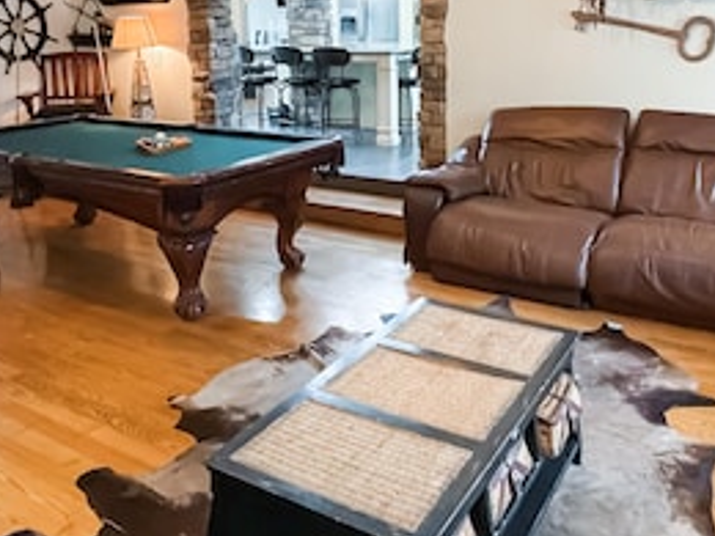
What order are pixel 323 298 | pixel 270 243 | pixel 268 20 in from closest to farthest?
pixel 323 298 < pixel 270 243 < pixel 268 20

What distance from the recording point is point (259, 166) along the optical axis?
11.5ft

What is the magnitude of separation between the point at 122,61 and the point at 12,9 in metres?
1.11

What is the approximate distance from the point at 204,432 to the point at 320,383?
846 millimetres

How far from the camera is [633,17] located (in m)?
4.06

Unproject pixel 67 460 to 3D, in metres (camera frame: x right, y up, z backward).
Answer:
(-0.94, -0.61, -2.47)

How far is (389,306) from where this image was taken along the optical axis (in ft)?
12.0

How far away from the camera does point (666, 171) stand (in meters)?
3.81

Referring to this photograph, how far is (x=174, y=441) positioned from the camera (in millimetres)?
2570

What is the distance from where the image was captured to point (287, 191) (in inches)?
154

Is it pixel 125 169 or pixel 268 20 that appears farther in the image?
pixel 268 20

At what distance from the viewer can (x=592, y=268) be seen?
3489 mm

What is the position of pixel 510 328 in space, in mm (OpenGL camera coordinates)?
(446, -164, -2257)

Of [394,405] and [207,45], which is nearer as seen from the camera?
[394,405]

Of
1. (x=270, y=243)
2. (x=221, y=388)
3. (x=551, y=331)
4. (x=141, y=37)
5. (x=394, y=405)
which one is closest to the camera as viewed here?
(x=394, y=405)

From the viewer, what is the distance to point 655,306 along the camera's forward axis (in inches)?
134

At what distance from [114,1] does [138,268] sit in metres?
3.04

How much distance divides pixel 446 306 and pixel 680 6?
2.58 m

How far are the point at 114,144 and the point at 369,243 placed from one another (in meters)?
1.65

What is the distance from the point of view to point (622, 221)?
365cm

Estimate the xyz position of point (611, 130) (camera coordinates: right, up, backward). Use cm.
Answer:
(137, 77, -403)

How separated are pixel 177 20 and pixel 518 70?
9.90ft

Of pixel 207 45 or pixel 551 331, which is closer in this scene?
pixel 551 331
